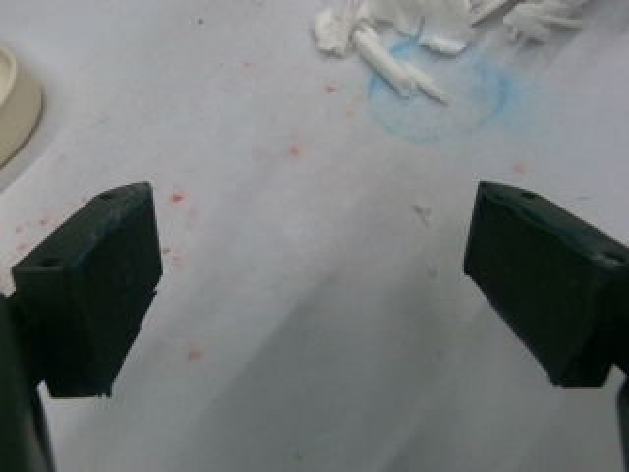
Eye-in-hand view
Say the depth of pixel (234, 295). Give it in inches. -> 5 in
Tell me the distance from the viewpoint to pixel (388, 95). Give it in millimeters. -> 151 mm
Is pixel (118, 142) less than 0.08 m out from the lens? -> No
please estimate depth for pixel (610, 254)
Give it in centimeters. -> 7 cm
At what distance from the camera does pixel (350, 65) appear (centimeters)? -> 16 cm
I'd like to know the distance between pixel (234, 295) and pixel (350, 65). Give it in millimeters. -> 96 mm
